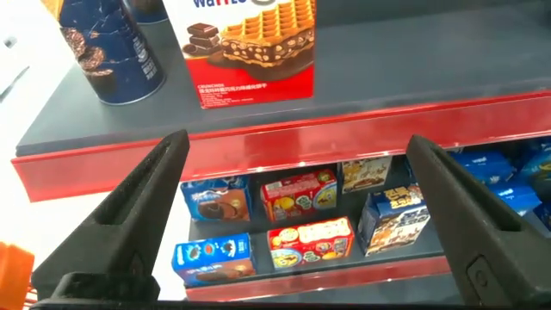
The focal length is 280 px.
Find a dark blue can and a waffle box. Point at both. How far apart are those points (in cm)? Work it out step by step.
Dark blue can: at (104, 37), depth ≈ 21.3 cm
Waffle box: at (245, 38), depth ≈ 19.2 cm
Difference in the image plane ≈ 11.1 cm
Depth difference = 21.3 - 19.2 = 2.1 cm
Distance = √(difference in the image plane² + depth difference²) = √(11.1² + 2.1²) = 11.3 cm
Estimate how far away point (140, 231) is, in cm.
8.3
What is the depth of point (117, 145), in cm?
22.5
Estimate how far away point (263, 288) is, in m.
0.540
